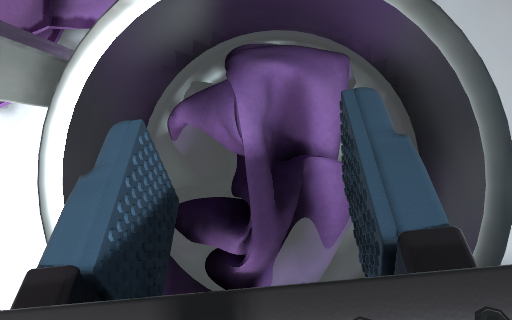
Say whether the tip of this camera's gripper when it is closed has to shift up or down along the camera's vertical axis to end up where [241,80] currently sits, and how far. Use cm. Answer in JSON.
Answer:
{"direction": "up", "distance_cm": 3.3}

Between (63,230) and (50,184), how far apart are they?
0.286 feet

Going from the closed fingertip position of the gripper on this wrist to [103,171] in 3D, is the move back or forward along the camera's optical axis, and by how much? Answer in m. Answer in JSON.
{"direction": "back", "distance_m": 0.026}

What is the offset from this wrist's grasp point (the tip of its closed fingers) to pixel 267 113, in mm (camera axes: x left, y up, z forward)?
(-7, 20, 65)

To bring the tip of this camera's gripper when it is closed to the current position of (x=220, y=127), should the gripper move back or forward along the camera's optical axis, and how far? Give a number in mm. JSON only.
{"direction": "forward", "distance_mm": 68}

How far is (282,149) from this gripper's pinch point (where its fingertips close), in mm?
92

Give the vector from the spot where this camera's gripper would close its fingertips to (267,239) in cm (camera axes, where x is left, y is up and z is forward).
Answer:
(-0.7, -3.8, 5.1)

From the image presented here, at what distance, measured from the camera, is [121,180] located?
4.06 inches

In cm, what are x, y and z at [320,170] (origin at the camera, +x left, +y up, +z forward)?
(-3.5, -0.6, 22.5)

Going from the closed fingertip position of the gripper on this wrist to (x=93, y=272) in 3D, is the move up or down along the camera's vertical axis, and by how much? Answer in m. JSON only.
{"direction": "down", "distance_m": 0.026}

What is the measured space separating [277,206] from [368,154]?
0.101m

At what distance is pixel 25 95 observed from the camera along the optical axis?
0.171 metres

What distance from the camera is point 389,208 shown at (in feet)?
0.272

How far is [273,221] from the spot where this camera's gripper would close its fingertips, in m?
0.060

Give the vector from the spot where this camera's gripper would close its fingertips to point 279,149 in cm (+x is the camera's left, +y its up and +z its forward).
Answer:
(-1.4, 0.3, 8.9)

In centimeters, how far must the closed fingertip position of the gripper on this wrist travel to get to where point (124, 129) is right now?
3.9

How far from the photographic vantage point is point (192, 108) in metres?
0.214

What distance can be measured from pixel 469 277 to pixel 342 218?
0.172 m

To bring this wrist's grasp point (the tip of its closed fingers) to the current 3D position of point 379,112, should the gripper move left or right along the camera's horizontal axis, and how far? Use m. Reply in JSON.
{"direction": "right", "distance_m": 0.033}

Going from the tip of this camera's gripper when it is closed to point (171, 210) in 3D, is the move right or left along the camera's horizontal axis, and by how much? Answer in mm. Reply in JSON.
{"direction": "left", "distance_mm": 26}
